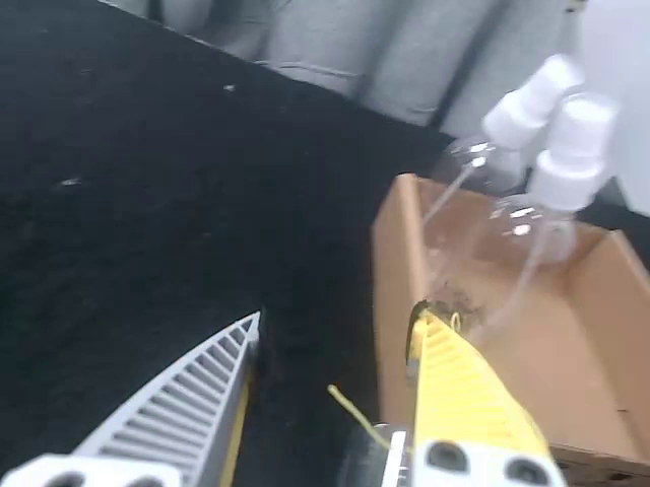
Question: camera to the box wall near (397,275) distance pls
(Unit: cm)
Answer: about 25cm

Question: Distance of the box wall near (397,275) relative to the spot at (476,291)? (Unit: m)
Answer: about 0.09m

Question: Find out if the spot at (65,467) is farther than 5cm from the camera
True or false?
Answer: true

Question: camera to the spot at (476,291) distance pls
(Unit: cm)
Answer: about 31cm

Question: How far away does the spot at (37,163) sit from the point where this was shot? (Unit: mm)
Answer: about 274mm

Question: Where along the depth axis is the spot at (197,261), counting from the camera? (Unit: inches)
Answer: about 10in

